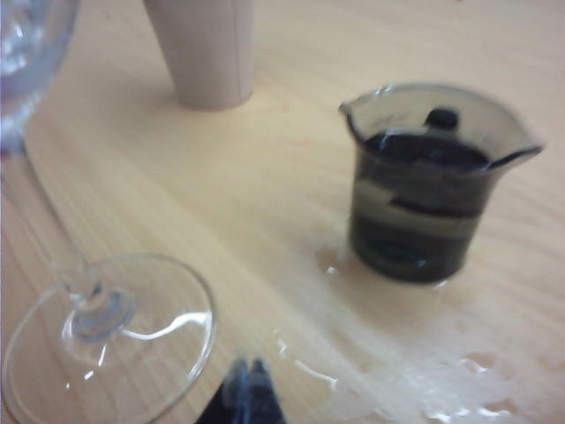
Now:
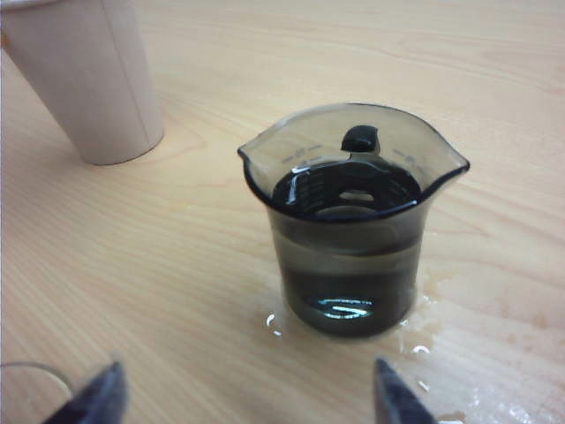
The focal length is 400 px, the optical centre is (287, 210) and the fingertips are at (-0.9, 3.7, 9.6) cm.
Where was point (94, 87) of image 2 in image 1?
[209, 40]
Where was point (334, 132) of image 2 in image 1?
[422, 107]
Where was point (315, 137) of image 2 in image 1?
[405, 109]
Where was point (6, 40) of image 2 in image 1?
out of view
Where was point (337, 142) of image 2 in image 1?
[423, 116]
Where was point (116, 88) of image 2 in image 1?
[226, 45]
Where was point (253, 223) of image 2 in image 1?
[324, 179]
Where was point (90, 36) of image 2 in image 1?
out of view
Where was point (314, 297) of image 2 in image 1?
[379, 238]
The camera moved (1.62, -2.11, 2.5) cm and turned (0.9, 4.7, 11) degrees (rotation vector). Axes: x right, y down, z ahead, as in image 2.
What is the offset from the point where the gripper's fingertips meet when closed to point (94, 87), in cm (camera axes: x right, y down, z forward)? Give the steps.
In image 1: (209, 40)
Lens distortion: small
With the camera's turn undone = (209, 40) rotated by (-0.9, -4.7, -11) degrees = (144, 65)
Disparity in x = 144 − 94 = 50 px
Pixels from centre = 144 − 287 = -143 px
Depth = (focal length × move right − pixels from centre × move ahead) ÷ disparity = (400 × 1.62 − (-143) × 2.5) ÷ 50 = (648 − (-357.5)) ÷ 50 = 1005.5 ÷ 50 = 20.1 cm
Right of the camera = (x − centre x) × depth ÷ focal length = (94 − 287) × 20.1 ÷ 400 = -9.7 cm
Down from the camera = (y − centre y) × depth ÷ focal length = (87 − 210) × 20.1 ÷ 400 = -6.2 cm
From the fingertips = (right, down, depth) − fingertips = (-9.7, -6.2, 20.1) − (-0.9, 3.7, 9.6) = (-8.8, -9.9, 10.5) cm
Between the fingers? no
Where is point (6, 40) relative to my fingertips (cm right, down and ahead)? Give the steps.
In image 1: out of view, so can't triangulate
Estimated depth ≈ 18.2 cm
Right of the camera = (x − centre x) × depth ÷ focal length = (6 − 287) × 18.2 ÷ 400 = -12.8 cm
Down from the camera = (y − centre y) × depth ÷ focal length = (40 − 210) × 18.2 ÷ 400 = -7.7 cm
From the fingertips = (right, down, depth) − fingertips = (-12.8, -7.7, 18.2) − (-0.9, 3.7, 9.6) = (-11.9, -11.4, 8.6) cm
Between the fingers? no
